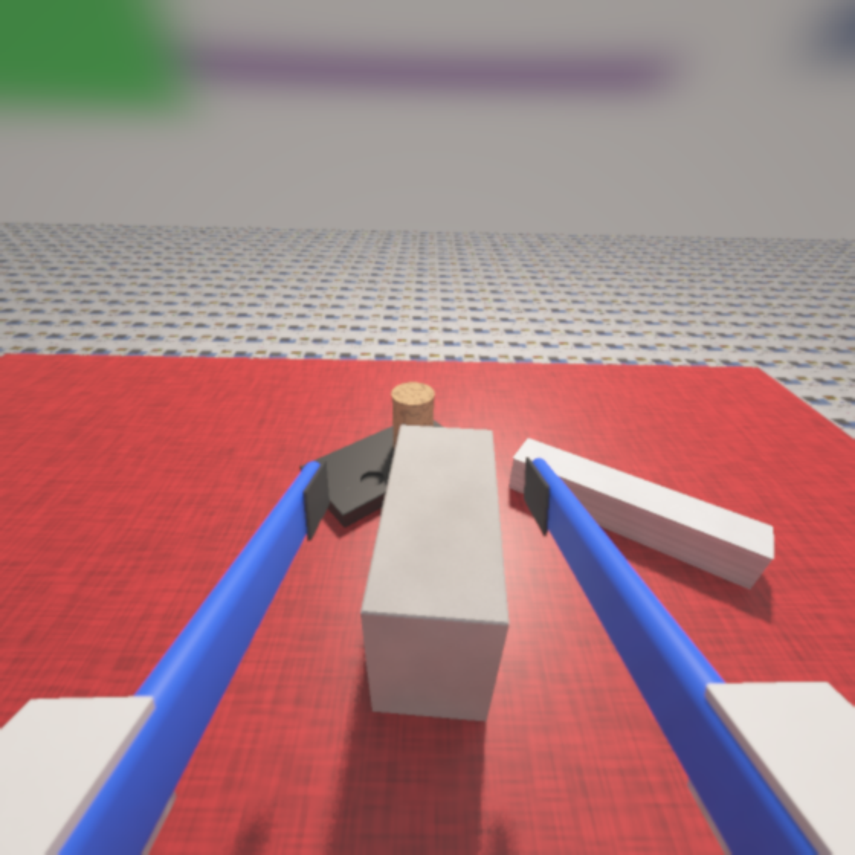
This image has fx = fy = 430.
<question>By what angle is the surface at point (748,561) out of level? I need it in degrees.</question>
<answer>90</answer>
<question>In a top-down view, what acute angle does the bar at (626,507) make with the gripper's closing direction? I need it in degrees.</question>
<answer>34</answer>
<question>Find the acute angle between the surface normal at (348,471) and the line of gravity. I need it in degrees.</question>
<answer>0</answer>
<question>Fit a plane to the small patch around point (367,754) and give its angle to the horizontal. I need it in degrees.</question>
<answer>0</answer>
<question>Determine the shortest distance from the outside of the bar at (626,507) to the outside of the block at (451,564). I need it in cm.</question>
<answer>4.0</answer>
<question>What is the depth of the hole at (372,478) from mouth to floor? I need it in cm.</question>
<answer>0.4</answer>
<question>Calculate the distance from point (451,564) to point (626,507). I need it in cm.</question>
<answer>13.5</answer>
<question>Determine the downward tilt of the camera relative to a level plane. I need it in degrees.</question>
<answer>35</answer>
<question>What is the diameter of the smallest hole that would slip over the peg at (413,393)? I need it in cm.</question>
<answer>2.7</answer>
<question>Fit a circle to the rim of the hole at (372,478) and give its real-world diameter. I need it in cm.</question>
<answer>1.5</answer>
